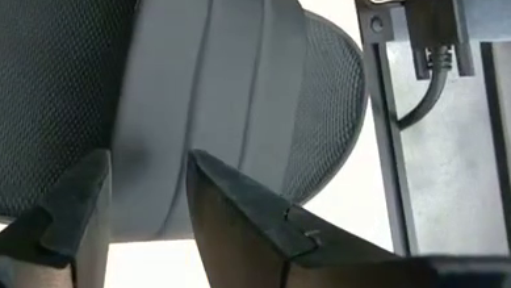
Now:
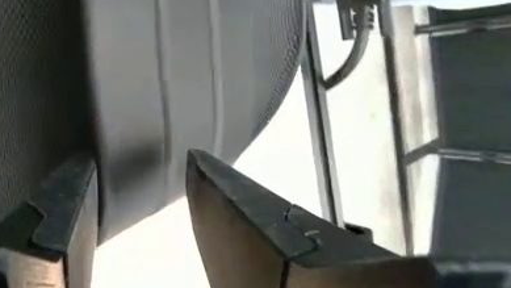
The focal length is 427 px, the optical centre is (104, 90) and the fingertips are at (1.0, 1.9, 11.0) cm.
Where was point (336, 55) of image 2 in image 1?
[411, 96]
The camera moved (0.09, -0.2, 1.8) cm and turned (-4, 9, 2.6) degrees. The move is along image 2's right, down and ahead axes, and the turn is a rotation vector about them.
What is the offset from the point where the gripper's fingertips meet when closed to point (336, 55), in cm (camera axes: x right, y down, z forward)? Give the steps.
Match in image 1: (411, 96)
Lens distortion: small, but there's too little parallax to triangulate reliably
Estimated depth ≈ 22.5 cm
Right of the camera ≈ 12.4 cm
Down from the camera ≈ -1.9 cm
From the fingertips = (right, down, depth) - fingertips = (12.4, -1.9, 22.5) - (1.0, 1.9, 11.0) = (11.4, -3.8, 11.5) cm
Between the fingers? no
